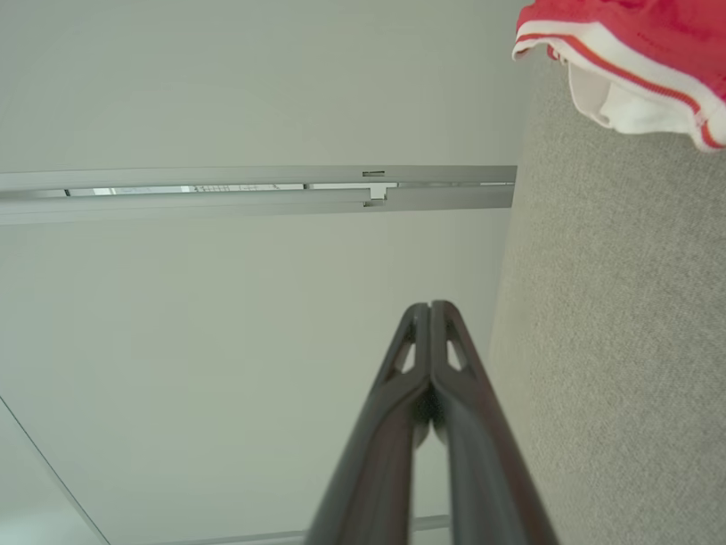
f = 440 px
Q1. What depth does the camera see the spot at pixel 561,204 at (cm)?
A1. ~27.6 centimetres.

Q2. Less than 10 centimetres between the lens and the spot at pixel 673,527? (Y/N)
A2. N.

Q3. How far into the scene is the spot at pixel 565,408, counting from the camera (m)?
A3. ~0.275 metres.

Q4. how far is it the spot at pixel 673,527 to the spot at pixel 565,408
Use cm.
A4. ~10.5 centimetres.

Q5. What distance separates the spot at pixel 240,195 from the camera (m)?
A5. ~0.652 metres.

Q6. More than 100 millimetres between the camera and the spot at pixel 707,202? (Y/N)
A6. Y.

